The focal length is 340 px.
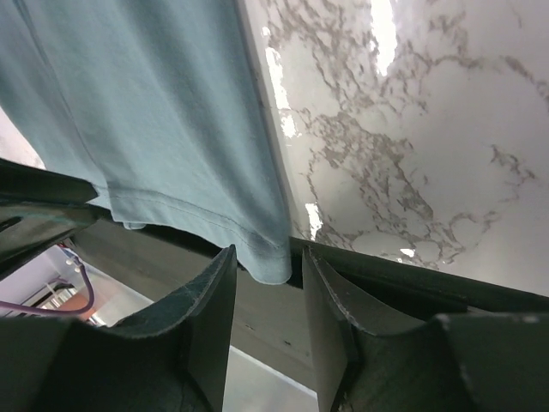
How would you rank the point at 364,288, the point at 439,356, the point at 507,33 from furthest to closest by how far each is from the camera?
the point at 364,288 > the point at 507,33 > the point at 439,356

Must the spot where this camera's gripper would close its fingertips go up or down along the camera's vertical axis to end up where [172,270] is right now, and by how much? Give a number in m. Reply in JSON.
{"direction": "down", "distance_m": 0.033}

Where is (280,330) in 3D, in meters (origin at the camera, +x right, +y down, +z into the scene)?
(0.005, 0.080, 0.219)

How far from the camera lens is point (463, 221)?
100mm

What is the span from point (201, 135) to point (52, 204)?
0.107 m

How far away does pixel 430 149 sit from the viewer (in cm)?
9.2

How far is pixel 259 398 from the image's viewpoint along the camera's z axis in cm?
35.3

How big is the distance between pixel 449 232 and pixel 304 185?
0.173 feet

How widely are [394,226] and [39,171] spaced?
201 mm

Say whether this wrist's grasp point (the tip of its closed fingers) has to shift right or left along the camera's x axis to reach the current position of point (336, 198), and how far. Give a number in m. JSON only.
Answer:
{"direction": "right", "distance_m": 0.026}

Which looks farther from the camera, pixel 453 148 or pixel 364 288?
pixel 364 288

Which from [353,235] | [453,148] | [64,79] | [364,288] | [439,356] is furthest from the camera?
[64,79]

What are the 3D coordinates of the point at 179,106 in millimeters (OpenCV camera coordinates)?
(-38, -41, 135)

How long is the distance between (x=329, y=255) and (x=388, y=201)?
47mm

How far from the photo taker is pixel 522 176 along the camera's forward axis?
83mm

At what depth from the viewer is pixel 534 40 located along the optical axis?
6.6cm

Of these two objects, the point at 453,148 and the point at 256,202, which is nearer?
the point at 453,148

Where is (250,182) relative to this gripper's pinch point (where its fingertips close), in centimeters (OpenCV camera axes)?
(-0.7, -3.1, -0.9)

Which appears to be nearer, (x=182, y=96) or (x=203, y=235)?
(x=182, y=96)

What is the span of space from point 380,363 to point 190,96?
115mm

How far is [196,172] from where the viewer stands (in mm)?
162

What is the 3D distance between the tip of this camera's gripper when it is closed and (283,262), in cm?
1.7

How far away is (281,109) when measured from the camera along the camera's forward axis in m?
0.115

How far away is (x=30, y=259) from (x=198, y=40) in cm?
15.8

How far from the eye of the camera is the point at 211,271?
111 mm

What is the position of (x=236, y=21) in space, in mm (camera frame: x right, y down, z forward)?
(-11, -58, 104)

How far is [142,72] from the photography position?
5.66 inches
